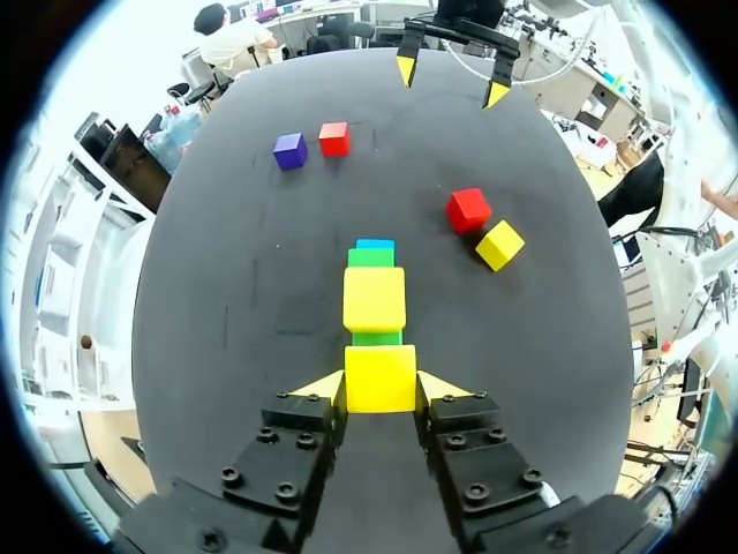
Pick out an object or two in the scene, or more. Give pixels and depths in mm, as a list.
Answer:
- held yellow cube (379, 375): 99 mm

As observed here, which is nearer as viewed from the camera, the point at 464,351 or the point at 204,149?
the point at 464,351

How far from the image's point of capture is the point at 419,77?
32.8cm

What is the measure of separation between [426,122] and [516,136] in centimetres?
14.5

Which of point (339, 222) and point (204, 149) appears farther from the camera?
point (204, 149)

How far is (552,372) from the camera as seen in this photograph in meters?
0.19

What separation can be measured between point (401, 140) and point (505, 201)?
0.489ft

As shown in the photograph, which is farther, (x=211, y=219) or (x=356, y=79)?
(x=356, y=79)

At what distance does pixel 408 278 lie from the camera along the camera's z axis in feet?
0.72

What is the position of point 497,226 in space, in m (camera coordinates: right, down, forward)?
(0.108, -0.052, 0.201)

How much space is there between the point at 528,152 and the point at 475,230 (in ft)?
0.62

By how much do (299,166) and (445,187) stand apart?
0.570ft

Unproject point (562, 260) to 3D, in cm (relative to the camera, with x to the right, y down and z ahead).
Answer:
(21.1, -2.6, 22.3)

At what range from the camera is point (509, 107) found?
0.31 meters

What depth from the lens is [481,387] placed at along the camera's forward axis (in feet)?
0.62

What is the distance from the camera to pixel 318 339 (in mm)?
203

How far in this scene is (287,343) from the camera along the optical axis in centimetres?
20.2

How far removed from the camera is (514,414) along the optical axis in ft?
0.59
